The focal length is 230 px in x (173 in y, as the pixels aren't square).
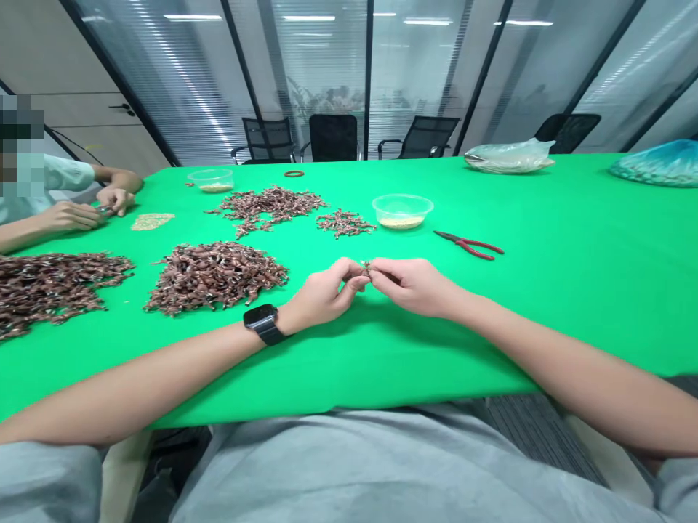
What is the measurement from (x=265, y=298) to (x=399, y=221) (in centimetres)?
35.7

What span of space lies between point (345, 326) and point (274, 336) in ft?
0.305

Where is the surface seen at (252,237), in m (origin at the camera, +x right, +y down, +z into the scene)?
(-0.218, -0.071, 0.521)

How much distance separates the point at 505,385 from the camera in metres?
0.268

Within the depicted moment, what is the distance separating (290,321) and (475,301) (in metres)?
0.218

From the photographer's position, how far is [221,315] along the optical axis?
350 mm

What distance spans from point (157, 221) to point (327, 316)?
0.616 metres

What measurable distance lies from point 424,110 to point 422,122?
3100 mm

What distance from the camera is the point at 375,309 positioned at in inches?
13.18

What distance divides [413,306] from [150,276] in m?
0.468

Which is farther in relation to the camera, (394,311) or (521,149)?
(521,149)

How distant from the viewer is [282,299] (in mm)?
374

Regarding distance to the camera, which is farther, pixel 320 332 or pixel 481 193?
pixel 481 193

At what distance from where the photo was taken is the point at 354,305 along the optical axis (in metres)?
0.340

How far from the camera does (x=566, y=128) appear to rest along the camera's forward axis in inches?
53.84

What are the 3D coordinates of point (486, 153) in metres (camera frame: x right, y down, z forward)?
(0.534, -0.557, 0.880)

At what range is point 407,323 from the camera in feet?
1.037

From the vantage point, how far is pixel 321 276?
0.915 ft

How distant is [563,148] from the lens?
4.849 feet

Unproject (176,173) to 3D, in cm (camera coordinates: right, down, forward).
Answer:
(-71.8, -49.0, 96.3)
